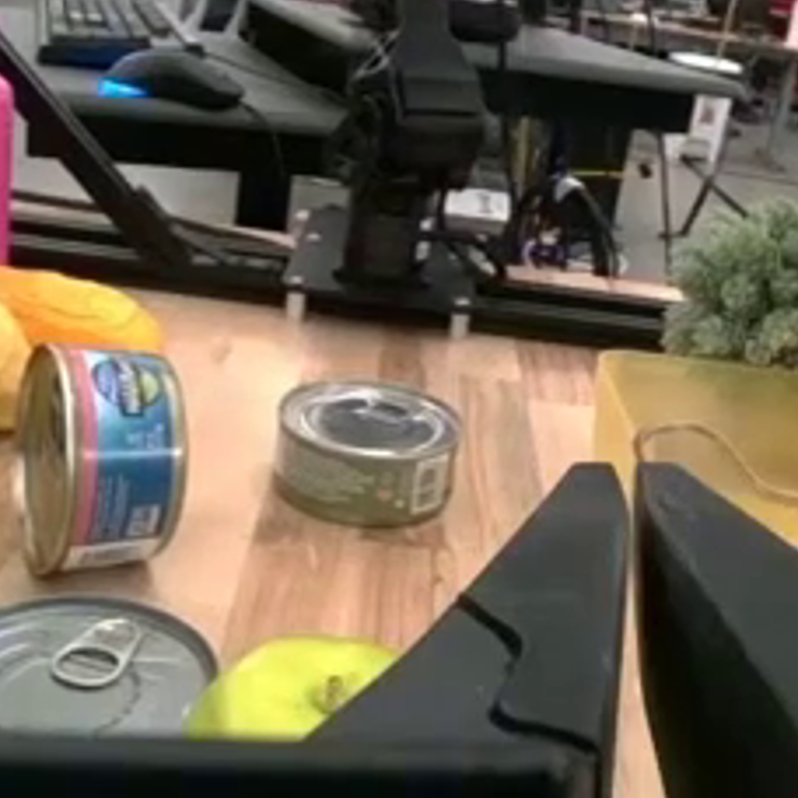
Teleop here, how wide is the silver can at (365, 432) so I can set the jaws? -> 0.078 m.
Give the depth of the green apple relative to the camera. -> 0.295 m.
